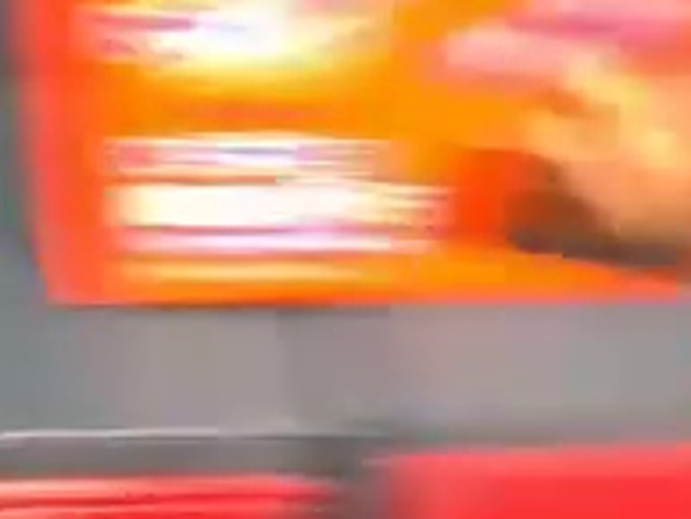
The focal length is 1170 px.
> Please report the distance between the lens and the spot at (94, 352). No need to be exact.
About 25 cm
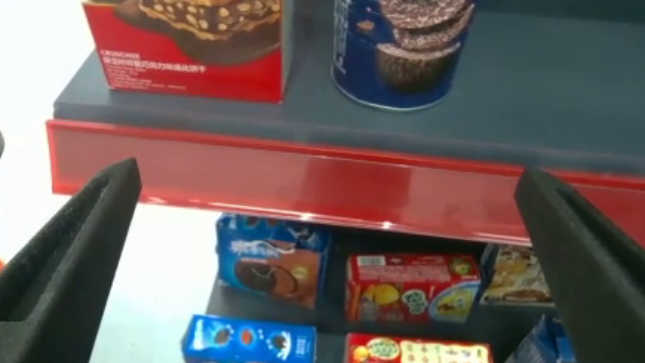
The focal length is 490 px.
> Please report the distance between the lens and the spot at (227, 117). No need to be exact.
About 24 cm
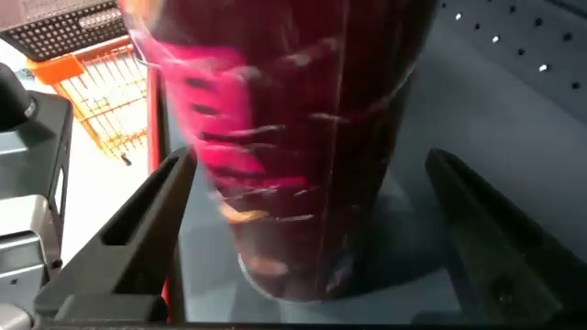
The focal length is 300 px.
> Please report the distance between the lens and the spot at (56, 142). No need to be exact.
About 38 cm
